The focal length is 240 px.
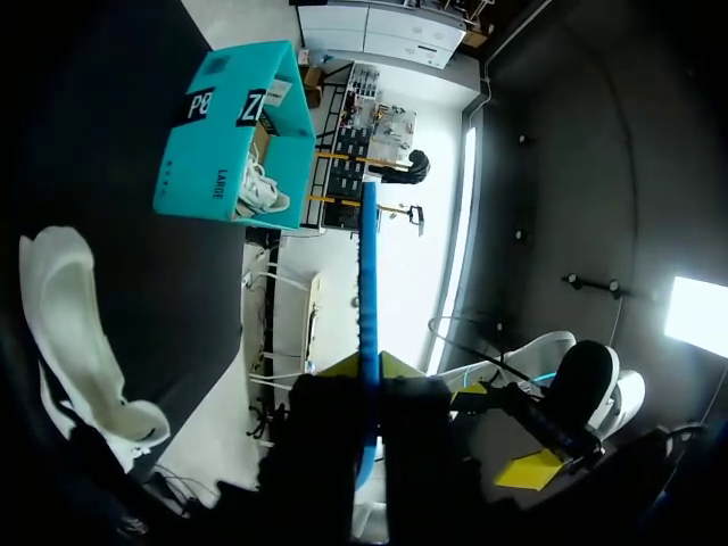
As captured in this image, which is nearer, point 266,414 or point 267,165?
point 267,165

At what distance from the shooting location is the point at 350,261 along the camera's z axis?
10.450ft

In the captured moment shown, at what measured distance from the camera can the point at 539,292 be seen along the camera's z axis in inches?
96.90

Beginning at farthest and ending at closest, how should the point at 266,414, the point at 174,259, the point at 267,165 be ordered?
the point at 266,414, the point at 267,165, the point at 174,259

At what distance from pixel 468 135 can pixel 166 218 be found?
3732 millimetres

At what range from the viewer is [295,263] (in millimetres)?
3111

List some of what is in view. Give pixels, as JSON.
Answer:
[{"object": "insole", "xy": [366, 262]}]

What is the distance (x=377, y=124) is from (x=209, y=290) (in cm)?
332.2

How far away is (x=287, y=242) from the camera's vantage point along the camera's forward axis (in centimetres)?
306.8

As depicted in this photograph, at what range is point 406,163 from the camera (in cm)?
312.0

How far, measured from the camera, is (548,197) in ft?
7.76

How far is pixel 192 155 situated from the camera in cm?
22.8

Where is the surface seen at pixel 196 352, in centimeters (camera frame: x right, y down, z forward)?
(-36.6, 17.9, 38.5)

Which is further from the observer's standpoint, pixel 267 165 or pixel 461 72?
pixel 461 72

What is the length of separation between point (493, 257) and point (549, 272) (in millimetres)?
940

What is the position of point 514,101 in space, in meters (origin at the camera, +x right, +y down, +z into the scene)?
(2.340, -2.668, 2.629)

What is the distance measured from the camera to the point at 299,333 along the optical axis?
3.27m

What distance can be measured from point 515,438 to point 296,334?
345.4 cm
